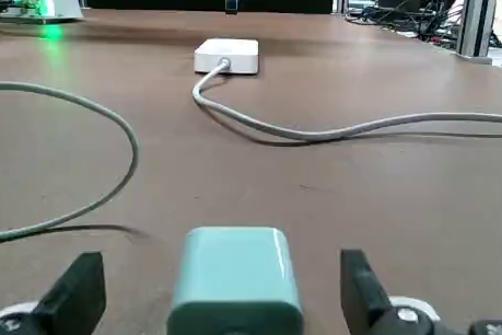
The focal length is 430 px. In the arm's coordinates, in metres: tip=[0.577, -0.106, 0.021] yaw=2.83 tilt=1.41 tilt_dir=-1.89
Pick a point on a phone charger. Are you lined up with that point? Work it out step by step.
Phone charger: pixel (229, 280)
Going straight down, the gripper lands at: (225, 255)
Gap right in the image ~ 0.003 m
Gap up in the image ~ -0.018 m
Image right, in the arm's axes = (cos(yaw), sin(yaw)) = (cos(2.83), sin(2.83)) = (-0.952, 0.307)
Image up, in the arm's axes = (-sin(yaw), cos(yaw)) = (-0.307, -0.952)
Move = gap right * image right + gap up * image up = 0.003 * (-0.952, 0.307) + (-0.018) * (-0.307, -0.952) = (0.003, 0.018) m
New position = tip + move = (0.577, -0.106) + (0.003, 0.018) = (0.580, -0.088) m
Length of the move = sqrt(0.003**2 + 0.018**2) = 0.018 m
Lined up (within 0.02 m)? 0.018 < 0.02, so yes
